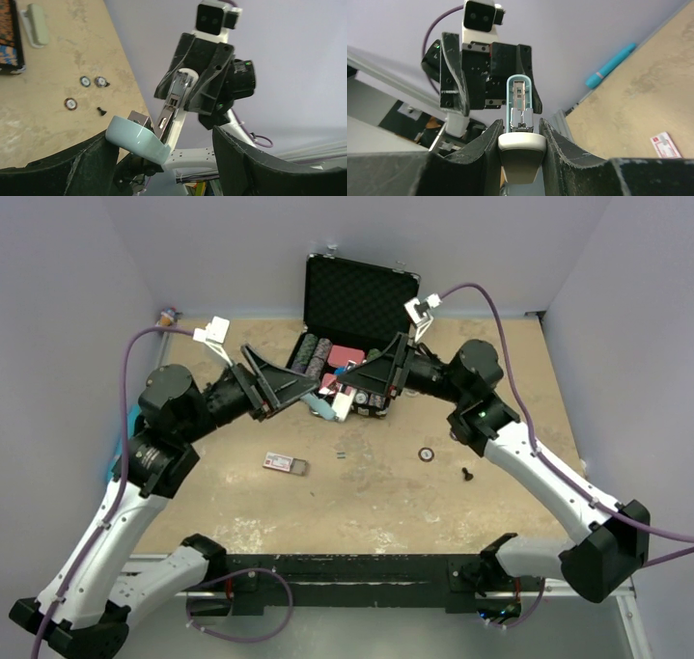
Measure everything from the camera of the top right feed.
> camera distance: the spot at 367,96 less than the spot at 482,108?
no
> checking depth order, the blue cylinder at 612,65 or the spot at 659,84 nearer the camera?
spot at 659,84
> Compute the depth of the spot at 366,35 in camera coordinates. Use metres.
0.63
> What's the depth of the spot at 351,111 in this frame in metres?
2.55
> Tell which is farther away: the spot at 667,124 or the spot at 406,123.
spot at 406,123
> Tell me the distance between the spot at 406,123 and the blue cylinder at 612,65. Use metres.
1.18
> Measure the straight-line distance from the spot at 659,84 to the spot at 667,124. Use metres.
0.13
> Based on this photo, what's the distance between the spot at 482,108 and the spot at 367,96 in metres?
3.57
